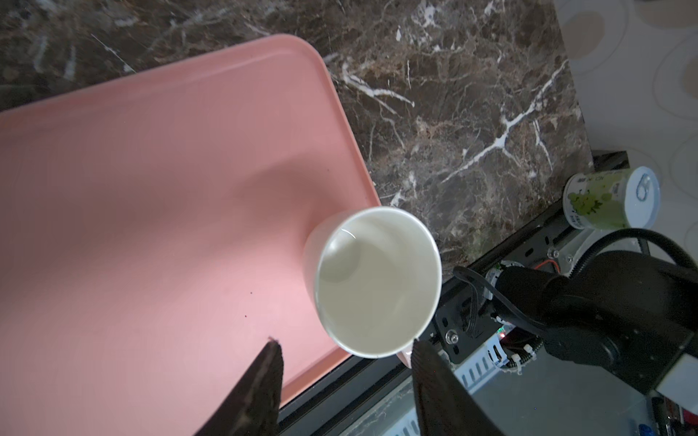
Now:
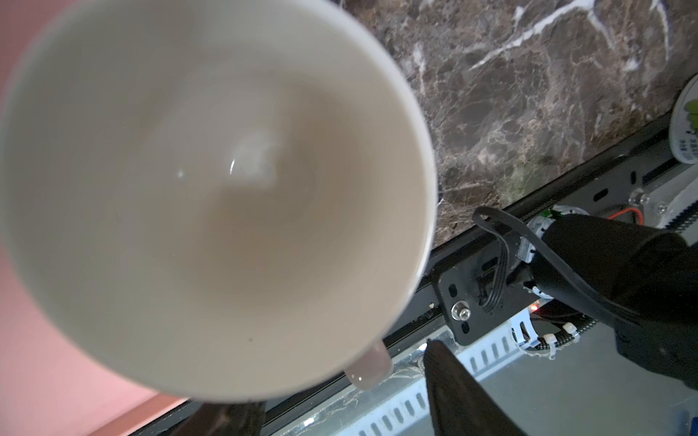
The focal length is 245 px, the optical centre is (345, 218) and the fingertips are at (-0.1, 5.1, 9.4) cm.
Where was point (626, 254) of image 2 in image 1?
[539, 290]
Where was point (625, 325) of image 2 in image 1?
[545, 335]
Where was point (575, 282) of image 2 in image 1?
[513, 310]
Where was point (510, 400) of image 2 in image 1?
[494, 410]
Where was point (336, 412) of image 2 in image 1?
[371, 424]
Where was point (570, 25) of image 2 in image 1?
[494, 155]
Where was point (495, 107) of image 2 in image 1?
[458, 202]
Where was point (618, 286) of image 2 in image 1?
[539, 311]
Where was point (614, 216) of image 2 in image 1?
[539, 266]
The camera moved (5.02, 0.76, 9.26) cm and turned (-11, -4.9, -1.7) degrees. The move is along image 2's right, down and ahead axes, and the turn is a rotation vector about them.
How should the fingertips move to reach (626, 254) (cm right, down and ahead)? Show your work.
Match in image 1: (539, 290)
Lens distortion: small
With the camera's turn undone = (539, 290) rotated by (11, 4.9, 1.7) degrees = (565, 251)
Shift in x = 565 - 626 = -61 px
Pixels from centre = 565 - 345 = 220 px
Depth = (focal length * move right - pixels from centre * move ahead) / shift = (245 * 5.02 - 220 * 9.26) / (-61) = (1229.9 - 2037.2) / (-61) = -807.3 / (-61) = 13.2 cm
Right of the camera: about 15.2 cm
Down from the camera: about 1.8 cm
From the fingertips = (right, down, depth) - fingertips = (15.2, 1.8, 13.2) - (-0.1, 5.1, 9.4) = (15.3, -3.3, 3.8) cm
Between the fingers? no
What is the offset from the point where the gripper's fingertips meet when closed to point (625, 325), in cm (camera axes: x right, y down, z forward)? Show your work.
Match in image 1: (545, 335)
Lens distortion: small
With the camera's turn undone = (545, 335) rotated by (11, 4.9, 1.7) degrees = (563, 294)
Shift in x = 563 - 625 = -62 px
Pixels from centre = 563 - 345 = 218 px
Depth = (focal length * move right - pixels from centre * move ahead) / shift = (245 * 5.02 - 218 * 9.26) / (-62) = (1229.9 - 2018.68) / (-62) = -788.78 / (-62) = 12.7 cm
Right of the camera: about 14.6 cm
Down from the camera: about 5.2 cm
From the fingertips = (right, down, depth) - fingertips = (14.6, 5.2, 12.7) - (-0.1, 5.1, 9.4) = (14.7, 0.1, 3.3) cm
Between the fingers? no
